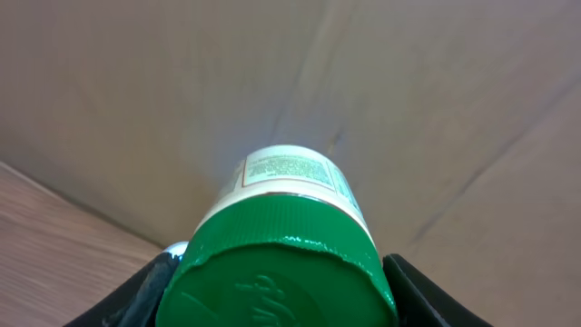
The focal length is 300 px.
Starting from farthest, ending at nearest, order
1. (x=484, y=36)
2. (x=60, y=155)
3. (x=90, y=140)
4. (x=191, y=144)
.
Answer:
(x=60, y=155)
(x=90, y=140)
(x=191, y=144)
(x=484, y=36)

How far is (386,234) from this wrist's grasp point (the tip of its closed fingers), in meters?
0.193

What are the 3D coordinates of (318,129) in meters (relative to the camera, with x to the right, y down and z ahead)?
(0.023, -0.025, 0.228)

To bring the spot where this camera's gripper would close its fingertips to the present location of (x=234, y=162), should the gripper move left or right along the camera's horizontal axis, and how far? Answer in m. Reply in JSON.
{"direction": "left", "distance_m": 0.049}

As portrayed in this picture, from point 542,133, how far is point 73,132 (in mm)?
422

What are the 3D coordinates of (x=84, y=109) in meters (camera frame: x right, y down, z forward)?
(-0.207, -0.054, 0.298)

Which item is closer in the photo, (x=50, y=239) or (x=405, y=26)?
(x=405, y=26)

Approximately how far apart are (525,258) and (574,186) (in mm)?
73

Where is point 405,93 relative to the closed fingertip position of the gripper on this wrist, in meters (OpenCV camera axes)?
(0.078, -0.081, 0.100)

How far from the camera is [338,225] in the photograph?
7.6cm

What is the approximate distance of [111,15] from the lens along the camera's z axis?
0.232 metres

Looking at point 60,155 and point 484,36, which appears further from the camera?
point 60,155

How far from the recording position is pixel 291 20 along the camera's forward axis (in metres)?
0.192

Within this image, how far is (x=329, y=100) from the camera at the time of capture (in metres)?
0.214

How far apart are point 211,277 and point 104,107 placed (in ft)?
0.941

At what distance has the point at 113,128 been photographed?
0.299 meters

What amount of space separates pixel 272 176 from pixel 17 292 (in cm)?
34.0

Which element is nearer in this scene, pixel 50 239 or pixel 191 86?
pixel 191 86

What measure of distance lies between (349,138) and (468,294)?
0.635 feet

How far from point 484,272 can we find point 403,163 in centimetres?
13.1

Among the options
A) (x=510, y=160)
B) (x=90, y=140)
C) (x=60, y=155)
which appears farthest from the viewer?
(x=60, y=155)

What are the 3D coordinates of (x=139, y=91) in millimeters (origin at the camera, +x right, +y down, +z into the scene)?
(-133, -64, 263)

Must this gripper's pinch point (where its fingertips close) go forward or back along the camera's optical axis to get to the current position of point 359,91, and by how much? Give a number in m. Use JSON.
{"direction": "forward", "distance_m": 0.109}

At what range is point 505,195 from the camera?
21.2 cm

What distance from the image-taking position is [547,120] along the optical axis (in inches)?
6.98

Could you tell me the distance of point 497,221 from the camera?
225 millimetres

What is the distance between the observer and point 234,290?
0.216 ft
